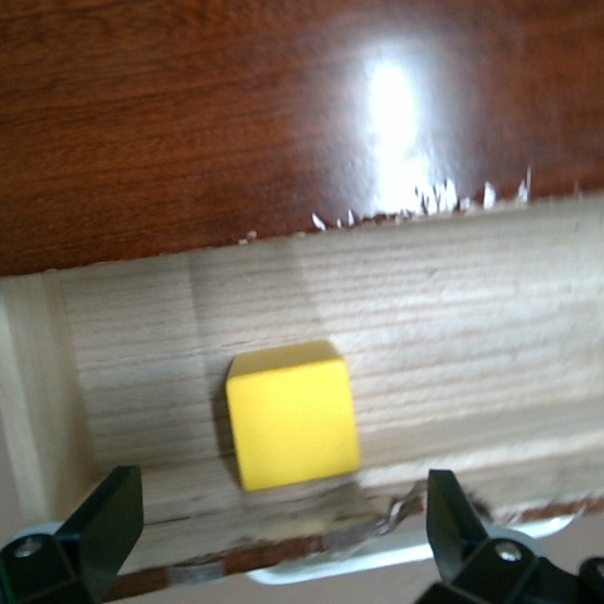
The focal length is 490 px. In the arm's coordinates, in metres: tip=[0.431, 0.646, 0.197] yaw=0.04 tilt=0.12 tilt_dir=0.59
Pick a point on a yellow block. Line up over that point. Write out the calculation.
Yellow block: at (291, 408)
Where the gripper would land: (285, 444)
Offset right in the picture ≈ 0.003 m
Offset up in the picture ≈ 0.015 m
Picture right, in the arm's axes = (cos(yaw), sin(yaw)) = (cos(0.04), sin(0.04)) = (0.999, 0.040)
Picture up, in the arm's axes = (-sin(yaw), cos(yaw)) = (-0.040, 0.999)
Move = offset right × picture right + offset up × picture up = 0.003 × (0.999, 0.040) + 0.015 × (-0.040, 0.999) = (0.002, 0.015) m
New position = tip + move = (0.431, 0.646) + (0.002, 0.015) = (0.433, 0.661) m
Length of the move = √(0.002² + 0.015²) = 0.015 m
Lined up to begin with (within 0.02 m)? 0.015 < 0.02, so yes
